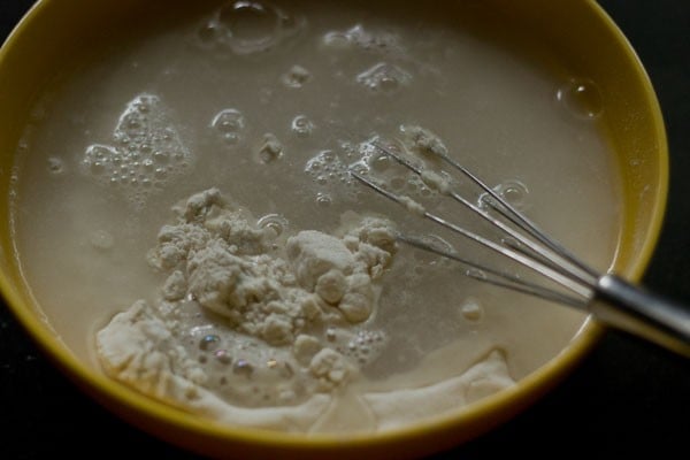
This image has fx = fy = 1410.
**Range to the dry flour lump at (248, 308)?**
Approx. 44.2 cm.

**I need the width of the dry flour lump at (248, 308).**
Approx. 9.5 cm.

